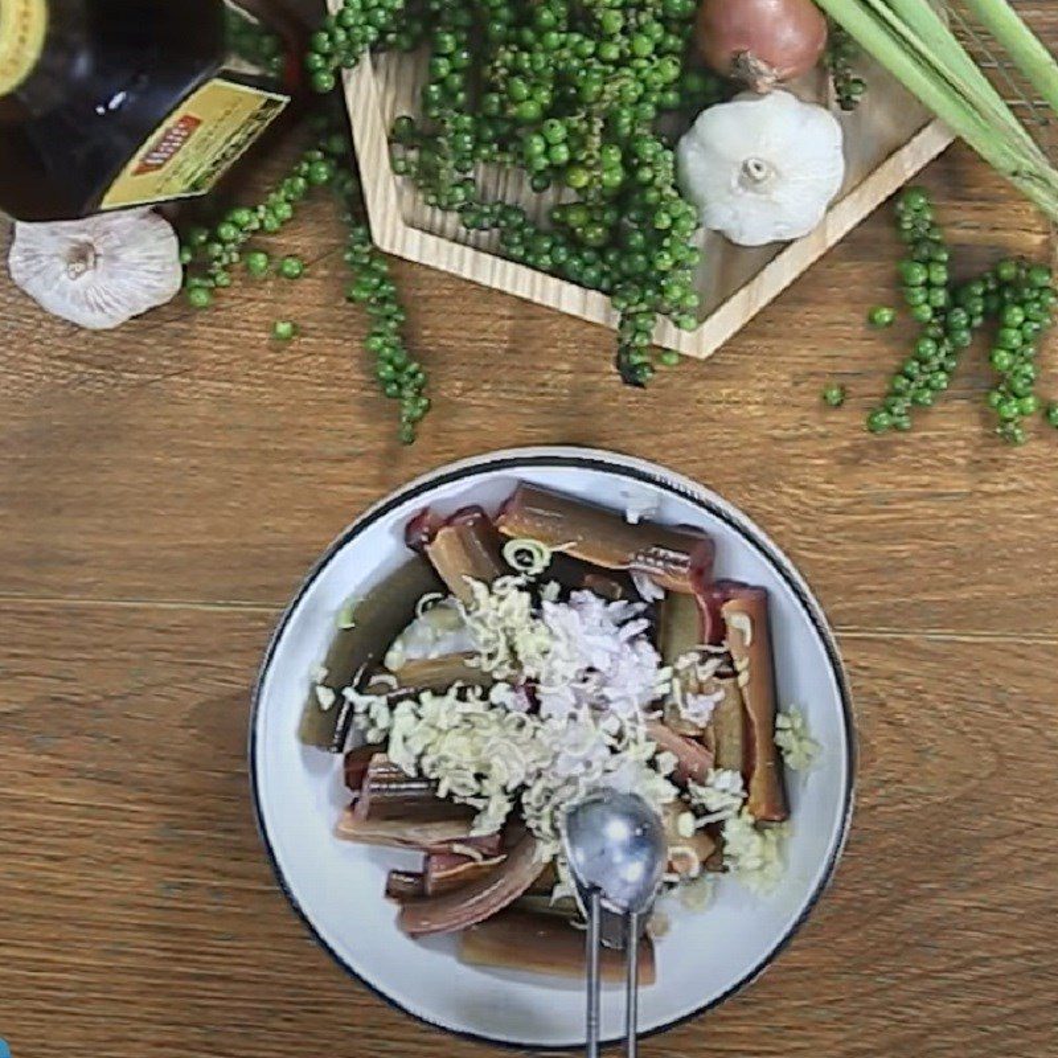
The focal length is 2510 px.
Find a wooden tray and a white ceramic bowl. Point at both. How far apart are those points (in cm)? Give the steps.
Wooden tray: pixel (721, 270), depth ≈ 83.4 cm
White ceramic bowl: pixel (361, 872), depth ≈ 86.4 cm
Gap across the image ≈ 23.8 cm
Depth gap = 86.4 − 83.4 = 3.0 cm
Distance = √(gap across the image² + depth gap²) = √(23.8² + 3.0²) = 24.0 cm
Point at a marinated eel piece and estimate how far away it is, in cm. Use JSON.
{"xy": [755, 698], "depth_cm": 83.2}
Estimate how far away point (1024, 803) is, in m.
0.858
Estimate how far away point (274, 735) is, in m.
0.843
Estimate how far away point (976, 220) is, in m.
0.841
